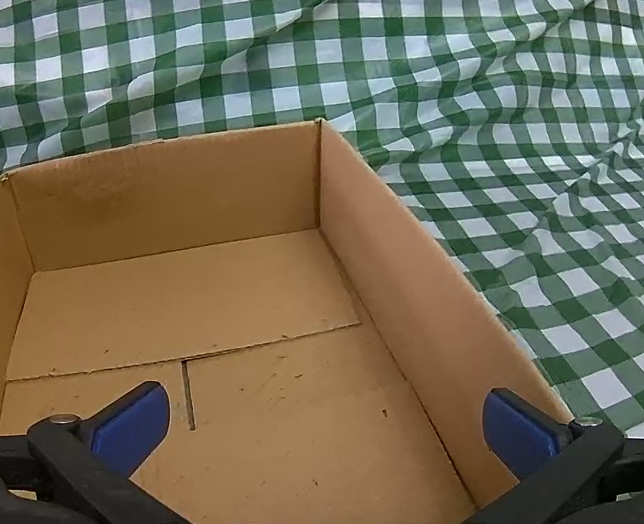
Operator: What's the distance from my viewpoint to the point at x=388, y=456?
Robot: 265 millimeters
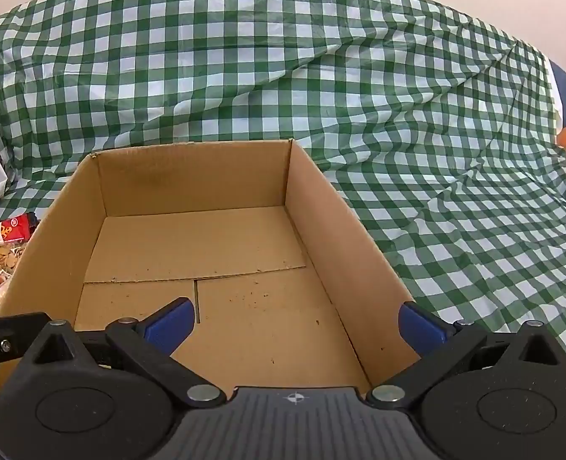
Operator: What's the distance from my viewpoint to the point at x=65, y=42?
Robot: 461 millimeters
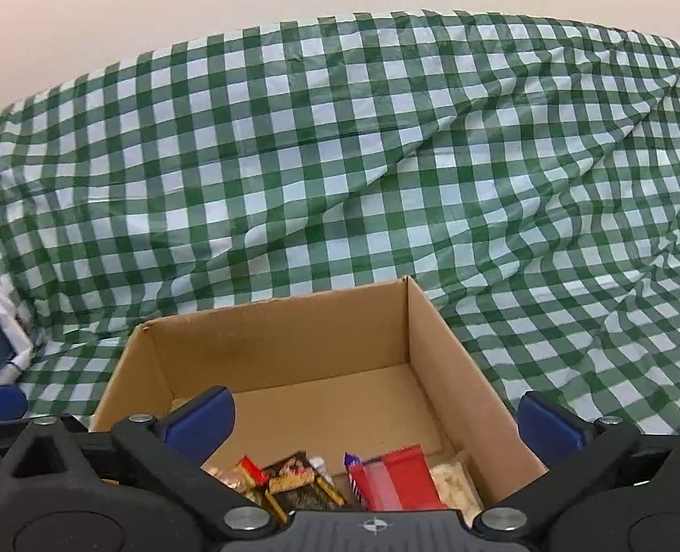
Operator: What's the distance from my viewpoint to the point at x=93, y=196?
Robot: 587 millimeters
